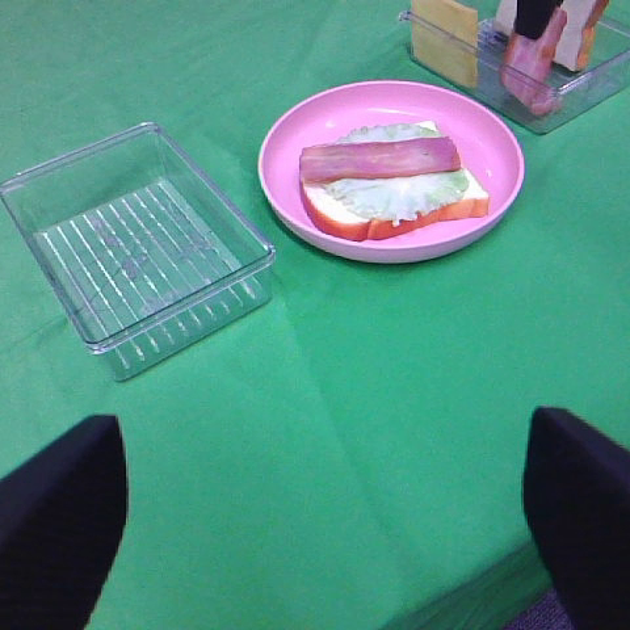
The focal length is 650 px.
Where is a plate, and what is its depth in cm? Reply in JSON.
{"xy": [332, 112], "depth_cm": 57.6}
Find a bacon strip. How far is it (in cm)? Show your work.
Pixel: (402, 158)
Edges: (299, 165), (457, 153)
Size in the image = sqrt((457 - 299)^2 + (165 - 153)^2) = 158 px
Real size: about 12.6 cm
Depth = focal length * real size / size in the image = 650 * 12.6 / 158 = 51.8 cm
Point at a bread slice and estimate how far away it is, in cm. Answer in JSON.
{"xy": [330, 213], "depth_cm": 48.8}
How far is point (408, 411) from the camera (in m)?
0.40
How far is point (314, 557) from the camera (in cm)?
34.7
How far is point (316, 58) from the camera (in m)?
0.68
